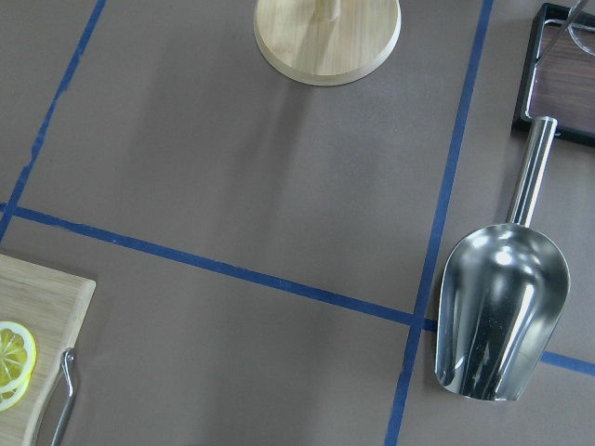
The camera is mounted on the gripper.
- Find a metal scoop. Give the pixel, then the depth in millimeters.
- (x=502, y=315), 350 millimeters
